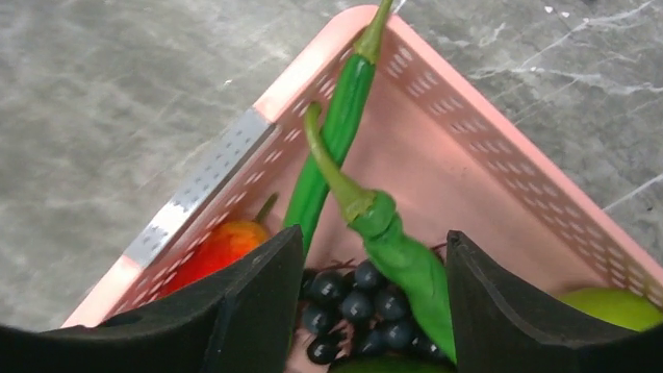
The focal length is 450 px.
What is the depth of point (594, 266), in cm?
26.6
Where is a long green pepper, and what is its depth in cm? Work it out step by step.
Location: (404, 258)
Opposite edges: (364, 247), (401, 219)
Apparent size = √((401 − 364)² + (247 − 219)²) = 46 px
Actual size ≈ 2.0 cm
Depth = focal length × actual size / apparent size = 450 × 2.0 / 46 = 19.6 cm
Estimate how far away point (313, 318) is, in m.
0.235
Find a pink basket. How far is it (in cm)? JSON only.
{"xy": [440, 151], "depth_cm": 26.6}
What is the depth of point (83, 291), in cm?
26.2
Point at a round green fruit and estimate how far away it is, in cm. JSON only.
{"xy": [625, 308], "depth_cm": 22.3}
